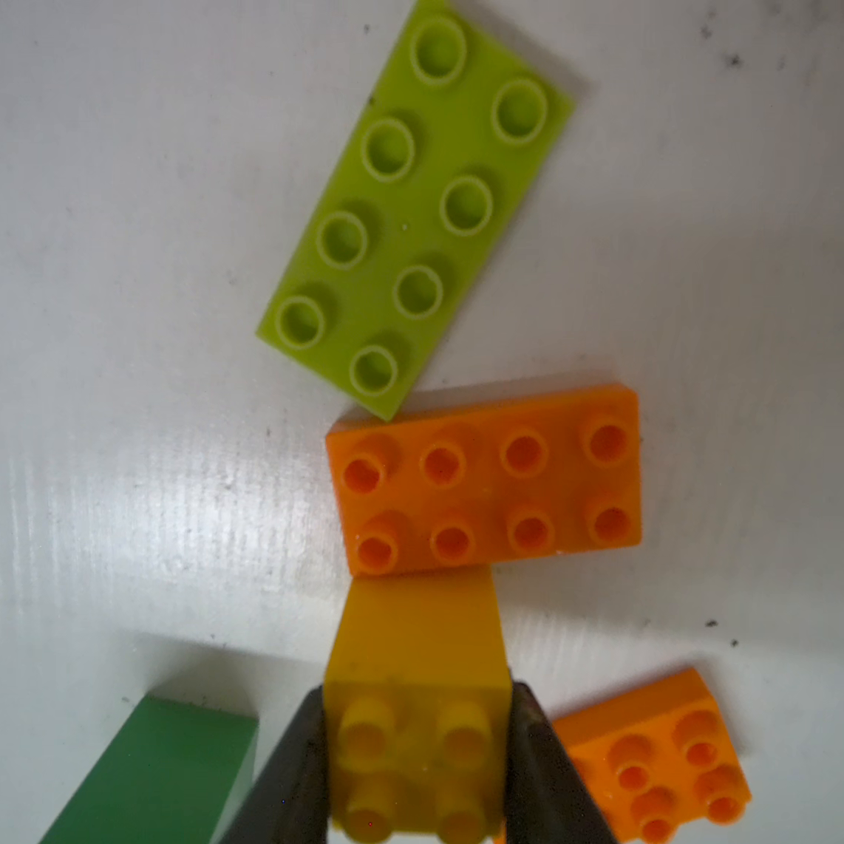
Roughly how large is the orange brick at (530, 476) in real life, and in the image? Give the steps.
Real size ≈ 6.3 cm
Edge pixels: (338, 500), (638, 463)
Size in the image = √((638 - 338)² + (500 - 463)²) = 302 px
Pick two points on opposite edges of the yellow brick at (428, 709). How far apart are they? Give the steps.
Real size ≈ 3.2 cm
Edge pixels: (325, 716), (510, 705)
Size in the image = √((510 - 325)² + (716 - 705)²) = 185 px
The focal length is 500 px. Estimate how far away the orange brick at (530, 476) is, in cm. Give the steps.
Depth = focal length · real size / size in the image = 500 · 6.3 / 302 = 10.4 cm
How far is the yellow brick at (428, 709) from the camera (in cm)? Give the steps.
Depth = focal length · real size / size in the image = 500 · 3.2 / 185 = 8.6 cm
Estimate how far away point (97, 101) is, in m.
0.098
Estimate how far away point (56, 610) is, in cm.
12.7
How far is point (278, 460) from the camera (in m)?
0.117
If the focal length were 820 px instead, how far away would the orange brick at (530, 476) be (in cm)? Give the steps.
Depth = focal length · real size / size in the image = 820 · 6.3 / 302 = 17.1 cm
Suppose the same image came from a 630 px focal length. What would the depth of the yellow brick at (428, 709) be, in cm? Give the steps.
Depth = focal length · real size / size in the image = 630 · 3.2 / 185 = 10.9 cm
